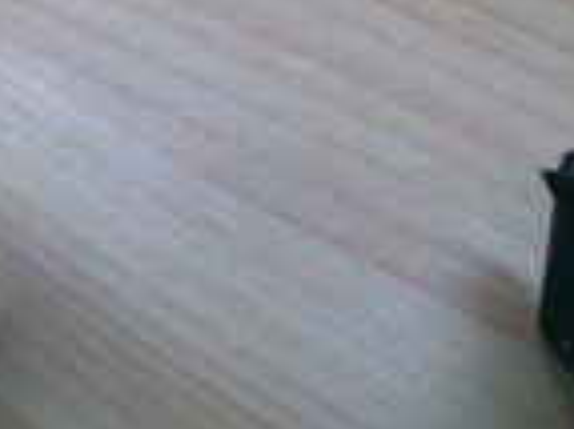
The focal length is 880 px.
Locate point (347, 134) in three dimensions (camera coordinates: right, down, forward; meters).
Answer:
(0.008, -0.011, 0.122)

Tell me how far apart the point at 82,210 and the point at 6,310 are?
1.6 cm

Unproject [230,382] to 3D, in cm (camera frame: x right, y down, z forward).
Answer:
(-0.7, 2.0, 10.6)

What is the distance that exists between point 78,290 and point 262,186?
0.092 feet

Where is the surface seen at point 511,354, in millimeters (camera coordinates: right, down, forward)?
(27, 17, 112)

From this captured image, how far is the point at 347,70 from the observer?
0.414 feet

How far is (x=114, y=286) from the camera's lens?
0.109m

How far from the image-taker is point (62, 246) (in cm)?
11.1

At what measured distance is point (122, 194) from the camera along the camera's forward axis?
115 millimetres

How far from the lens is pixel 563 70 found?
0.426 feet

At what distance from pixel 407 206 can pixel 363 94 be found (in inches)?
0.71

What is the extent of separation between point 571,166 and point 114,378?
5.7 centimetres

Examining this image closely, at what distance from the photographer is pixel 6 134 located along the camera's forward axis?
0.117 meters

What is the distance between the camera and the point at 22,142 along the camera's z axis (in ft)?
0.381

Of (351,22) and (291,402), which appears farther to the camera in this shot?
(351,22)

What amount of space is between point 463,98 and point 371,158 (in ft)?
0.056

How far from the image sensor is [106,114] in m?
0.120

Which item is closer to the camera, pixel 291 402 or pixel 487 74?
pixel 291 402

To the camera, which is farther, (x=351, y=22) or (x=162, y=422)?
(x=351, y=22)

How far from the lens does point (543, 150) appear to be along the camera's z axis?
4.88 inches

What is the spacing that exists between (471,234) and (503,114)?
0.065 feet
